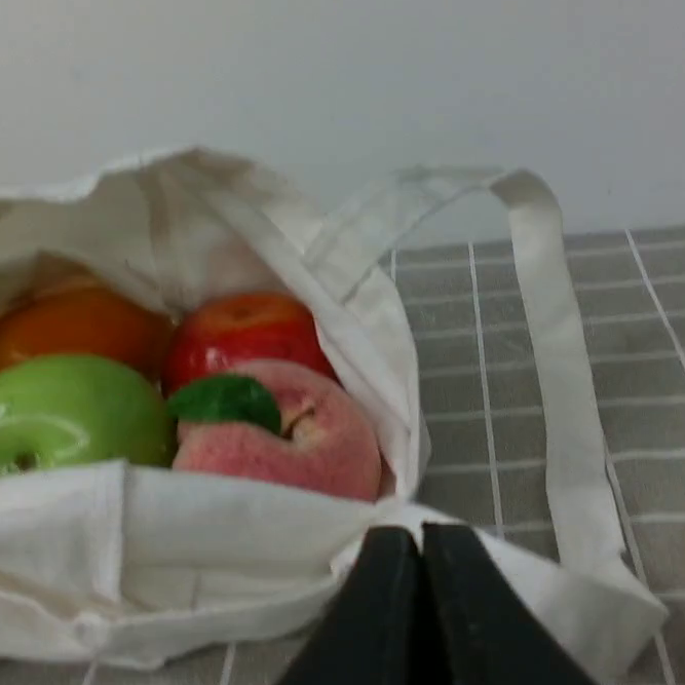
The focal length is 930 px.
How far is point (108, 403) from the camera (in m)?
0.305
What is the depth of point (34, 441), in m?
0.296
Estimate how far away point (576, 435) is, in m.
0.360
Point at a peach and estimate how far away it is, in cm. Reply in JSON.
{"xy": [321, 460], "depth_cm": 30.8}
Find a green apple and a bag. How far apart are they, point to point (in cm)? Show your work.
Green apple: at (66, 411), depth ≈ 29.8 cm
Bag: at (111, 563), depth ≈ 27.5 cm
Offset across the image ≈ 4.8 cm
Depth offset = 29.8 − 27.5 = 2.3 cm
Straight-line distance = √(offset across the image² + depth offset²) = √(4.8² + 2.3²) = 5.3 cm
